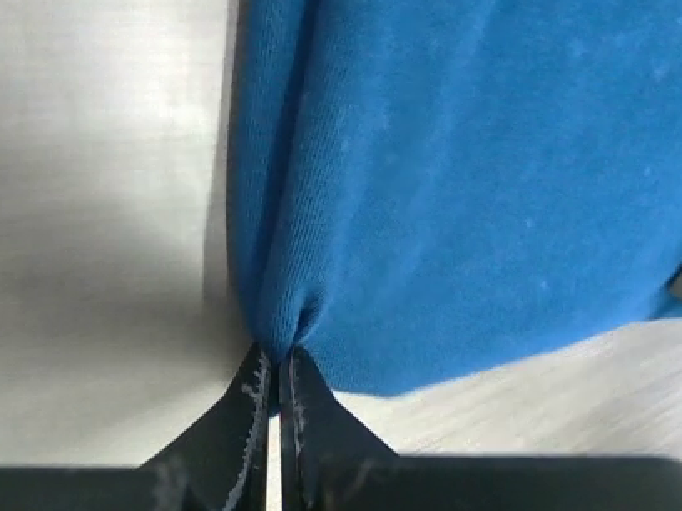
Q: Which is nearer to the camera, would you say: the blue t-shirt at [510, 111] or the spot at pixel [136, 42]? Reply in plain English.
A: Depth-wise, of the blue t-shirt at [510, 111] and the spot at pixel [136, 42], the nearer is the spot at pixel [136, 42].
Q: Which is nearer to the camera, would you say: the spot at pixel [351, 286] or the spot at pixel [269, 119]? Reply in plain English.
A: Depth-wise, of the spot at pixel [351, 286] and the spot at pixel [269, 119], the nearer is the spot at pixel [269, 119].
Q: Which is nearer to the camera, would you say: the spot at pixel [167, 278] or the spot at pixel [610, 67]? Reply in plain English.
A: Depth-wise, of the spot at pixel [167, 278] and the spot at pixel [610, 67], the nearer is the spot at pixel [167, 278].
